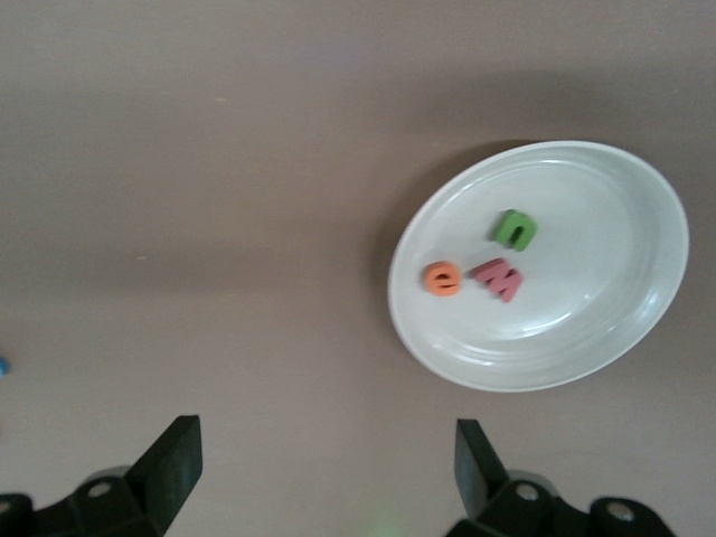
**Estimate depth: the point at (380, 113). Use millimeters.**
265 mm

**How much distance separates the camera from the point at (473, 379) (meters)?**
0.346 m

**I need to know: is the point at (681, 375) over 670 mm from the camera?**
no

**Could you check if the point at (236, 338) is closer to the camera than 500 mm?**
yes

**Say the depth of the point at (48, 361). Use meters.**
0.368 m

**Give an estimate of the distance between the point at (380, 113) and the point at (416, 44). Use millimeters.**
43 mm

